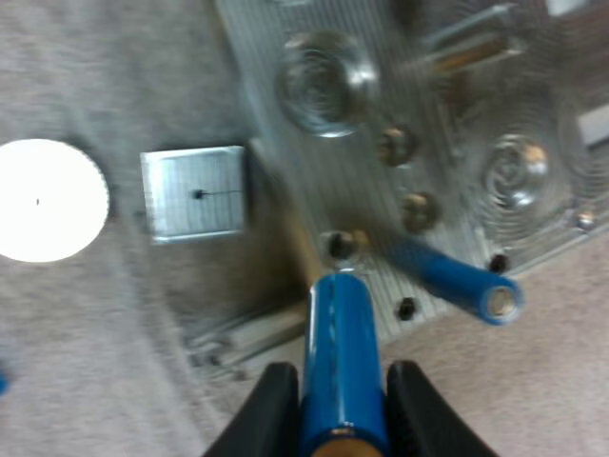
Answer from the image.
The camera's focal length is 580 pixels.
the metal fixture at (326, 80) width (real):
1.5in
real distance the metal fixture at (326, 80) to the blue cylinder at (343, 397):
6.4in
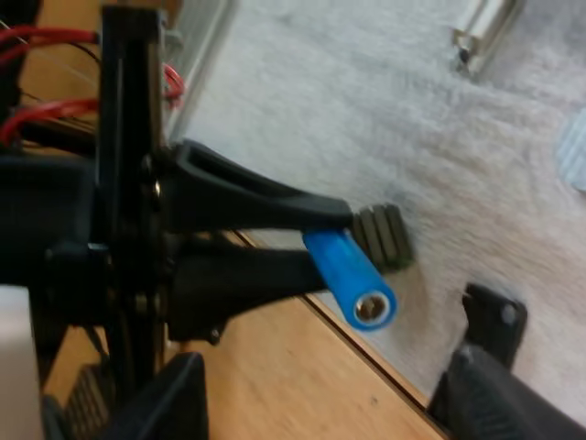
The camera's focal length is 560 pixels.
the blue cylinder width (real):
0.7in
